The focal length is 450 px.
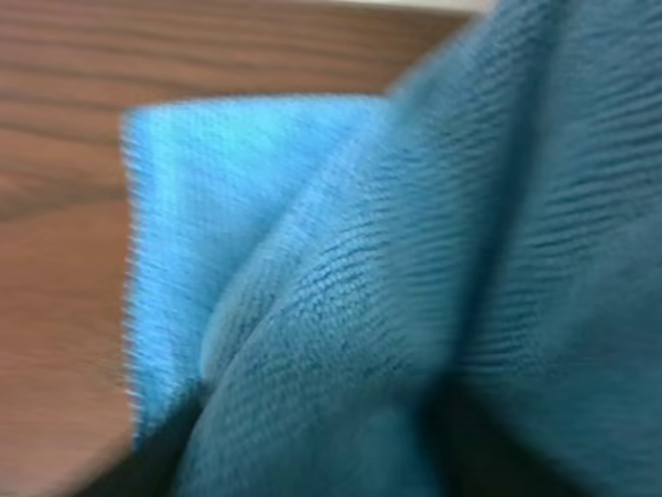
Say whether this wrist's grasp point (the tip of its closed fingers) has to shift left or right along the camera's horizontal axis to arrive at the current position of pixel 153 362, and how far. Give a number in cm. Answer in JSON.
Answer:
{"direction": "left", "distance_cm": 4.0}

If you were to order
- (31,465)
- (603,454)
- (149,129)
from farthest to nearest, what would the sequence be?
(149,129) > (31,465) > (603,454)

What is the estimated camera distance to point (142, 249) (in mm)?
113

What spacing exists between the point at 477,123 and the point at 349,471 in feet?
0.209

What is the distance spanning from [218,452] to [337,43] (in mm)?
112

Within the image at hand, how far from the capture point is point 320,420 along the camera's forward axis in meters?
0.069

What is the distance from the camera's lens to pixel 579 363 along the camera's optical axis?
76 millimetres

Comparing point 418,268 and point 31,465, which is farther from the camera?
point 31,465

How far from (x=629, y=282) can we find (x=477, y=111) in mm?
39

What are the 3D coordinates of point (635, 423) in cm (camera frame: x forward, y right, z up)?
(7.3, 4.9, -2.8)

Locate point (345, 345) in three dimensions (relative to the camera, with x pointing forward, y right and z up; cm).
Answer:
(7.2, 0.2, -1.6)

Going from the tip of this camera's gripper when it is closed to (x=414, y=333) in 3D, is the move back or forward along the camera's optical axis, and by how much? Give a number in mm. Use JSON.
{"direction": "back", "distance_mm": 19}

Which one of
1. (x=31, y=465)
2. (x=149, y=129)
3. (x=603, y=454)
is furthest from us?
(x=149, y=129)

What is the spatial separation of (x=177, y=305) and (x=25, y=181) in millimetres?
54

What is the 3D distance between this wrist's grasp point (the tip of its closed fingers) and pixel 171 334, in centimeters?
4.0

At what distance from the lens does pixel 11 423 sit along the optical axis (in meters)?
0.102

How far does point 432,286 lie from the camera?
0.260 ft

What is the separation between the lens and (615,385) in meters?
0.075

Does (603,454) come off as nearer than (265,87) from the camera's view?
Yes

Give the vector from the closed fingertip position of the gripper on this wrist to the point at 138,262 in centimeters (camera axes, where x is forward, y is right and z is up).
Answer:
(1.7, -4.6, 3.1)

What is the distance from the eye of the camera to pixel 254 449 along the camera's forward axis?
2.59 inches

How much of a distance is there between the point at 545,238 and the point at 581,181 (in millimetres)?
11

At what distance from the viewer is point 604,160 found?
0.256 ft

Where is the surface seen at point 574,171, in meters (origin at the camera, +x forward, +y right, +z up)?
(0.079, 0.043, 0.013)

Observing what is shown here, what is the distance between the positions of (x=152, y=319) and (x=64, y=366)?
2.3cm

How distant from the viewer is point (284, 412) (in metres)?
0.068

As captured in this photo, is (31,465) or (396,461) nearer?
(396,461)
